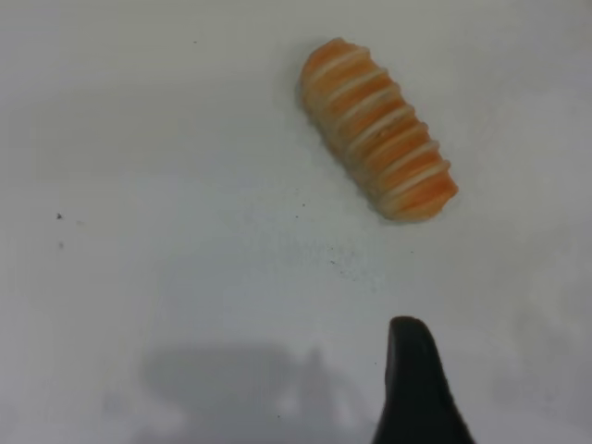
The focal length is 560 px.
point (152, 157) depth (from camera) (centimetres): 40.9
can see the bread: yes
